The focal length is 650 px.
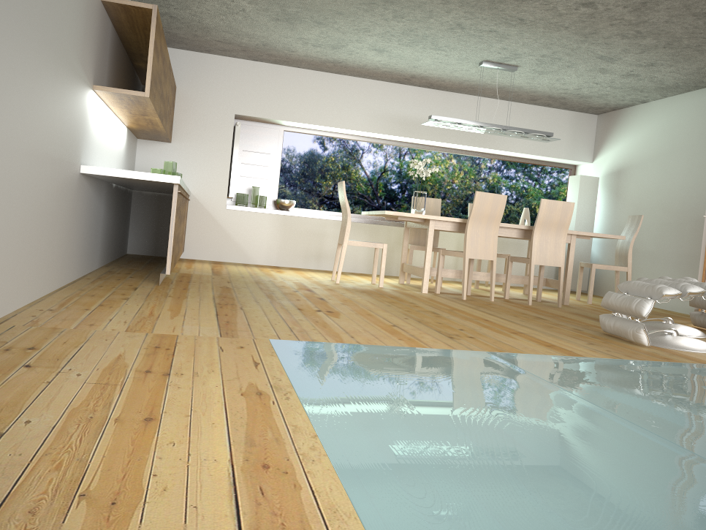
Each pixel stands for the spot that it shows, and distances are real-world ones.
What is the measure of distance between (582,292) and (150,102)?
20.9ft

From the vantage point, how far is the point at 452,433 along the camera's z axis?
1863 millimetres

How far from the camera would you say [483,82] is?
7686 mm

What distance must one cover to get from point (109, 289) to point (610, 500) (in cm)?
358

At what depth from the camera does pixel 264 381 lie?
2.26 m

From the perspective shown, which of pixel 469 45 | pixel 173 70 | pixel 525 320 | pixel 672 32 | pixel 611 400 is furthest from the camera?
pixel 173 70

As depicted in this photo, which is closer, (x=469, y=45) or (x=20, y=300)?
(x=20, y=300)

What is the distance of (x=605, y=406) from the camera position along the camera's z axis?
237 centimetres

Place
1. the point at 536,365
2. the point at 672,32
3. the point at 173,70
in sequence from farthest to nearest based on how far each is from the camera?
the point at 173,70, the point at 672,32, the point at 536,365

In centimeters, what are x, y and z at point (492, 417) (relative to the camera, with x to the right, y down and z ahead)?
(45, 49, 208)

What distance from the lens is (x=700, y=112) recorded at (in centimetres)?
695

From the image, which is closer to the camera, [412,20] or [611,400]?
[611,400]

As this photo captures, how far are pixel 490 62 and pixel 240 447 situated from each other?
6045 mm

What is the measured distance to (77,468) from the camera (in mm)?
1373

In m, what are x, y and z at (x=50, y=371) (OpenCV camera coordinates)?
(-0.98, 0.34, 2.12)

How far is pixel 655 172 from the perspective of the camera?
760 cm

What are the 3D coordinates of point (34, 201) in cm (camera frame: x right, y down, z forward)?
(-162, -32, 330)

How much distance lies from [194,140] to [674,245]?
18.5 ft

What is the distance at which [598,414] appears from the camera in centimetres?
224

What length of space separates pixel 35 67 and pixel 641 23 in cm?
451

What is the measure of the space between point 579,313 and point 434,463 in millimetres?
4632

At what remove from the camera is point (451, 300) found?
5.89 meters

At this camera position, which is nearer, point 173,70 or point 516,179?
point 173,70
